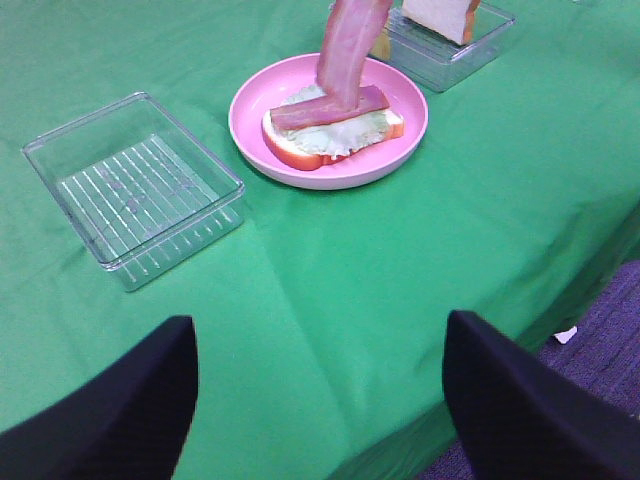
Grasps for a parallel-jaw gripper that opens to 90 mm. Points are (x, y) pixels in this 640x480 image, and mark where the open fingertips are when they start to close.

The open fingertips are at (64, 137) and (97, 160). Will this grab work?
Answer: Yes

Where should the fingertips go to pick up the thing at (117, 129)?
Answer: [[51, 224], [84, 206]]

